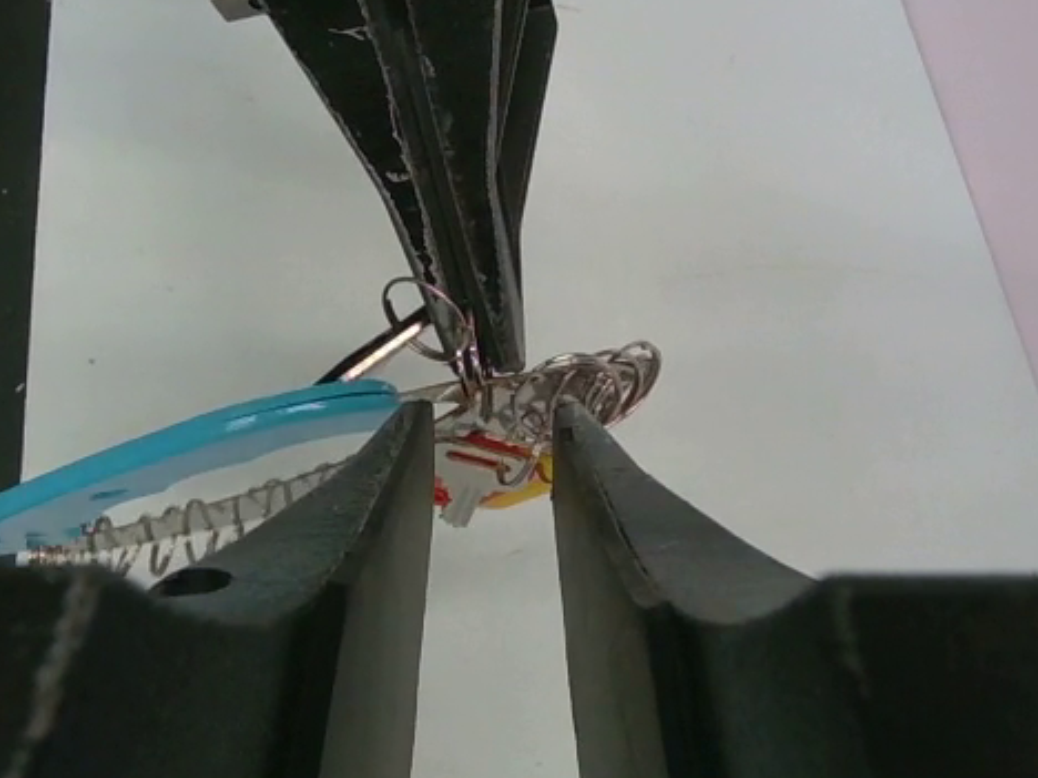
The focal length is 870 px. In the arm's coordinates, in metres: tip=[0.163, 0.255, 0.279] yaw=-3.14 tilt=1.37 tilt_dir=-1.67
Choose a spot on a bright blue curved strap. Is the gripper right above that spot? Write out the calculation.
Bright blue curved strap: at (41, 513)
Going straight down, the gripper lands at: (216, 612)
Error right in the picture ≈ -0.068 m
Error up in the picture ≈ -0.011 m (measured parallel to the ground, though from here the point appears above the landing spot)
Picture right, in the arm's axes = (cos(yaw), sin(yaw)) = (cos(-3.14), sin(-3.14)) = (-1.000, -0.002)
Picture up, in the arm's axes = (-sin(yaw), cos(yaw)) = (0.002, -1.000)
Move = error right × picture right + error up × picture up = -0.068 × (-1.000, -0.002) + (-0.011) × (0.002, -1.000) = (0.068, 0.011) m
Goal = tip + move = (0.163, 0.255) + (0.068, 0.011) = (0.231, 0.266) m
Distance to move = √(0.068² + 0.011²) = 0.069 m
Lined up (within 0.02 m)? 0.069 ≥ 0.02, so no
